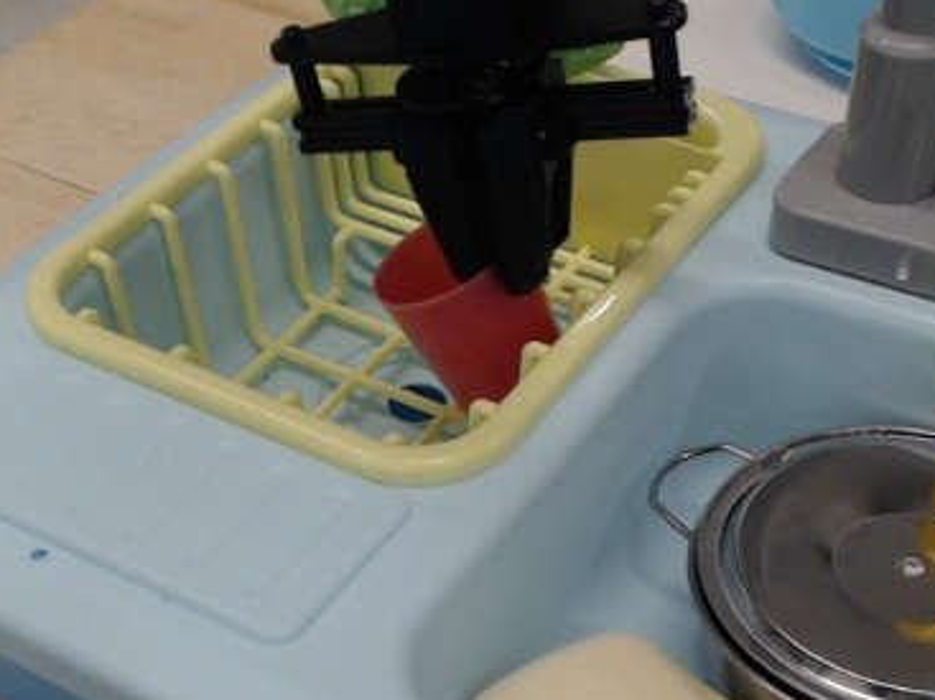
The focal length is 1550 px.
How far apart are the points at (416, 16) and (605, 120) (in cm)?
5.0
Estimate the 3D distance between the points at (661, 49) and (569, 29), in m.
0.02
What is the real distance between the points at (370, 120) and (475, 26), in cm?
4.4
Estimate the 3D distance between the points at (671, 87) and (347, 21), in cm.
8.4
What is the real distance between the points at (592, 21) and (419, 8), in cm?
3.9
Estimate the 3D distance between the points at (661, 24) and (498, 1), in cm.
3.7
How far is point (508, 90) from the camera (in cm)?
37.6
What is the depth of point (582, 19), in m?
0.35
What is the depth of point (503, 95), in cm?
37.4
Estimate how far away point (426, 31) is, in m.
0.35
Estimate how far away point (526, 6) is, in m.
0.36
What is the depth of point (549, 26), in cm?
35.5
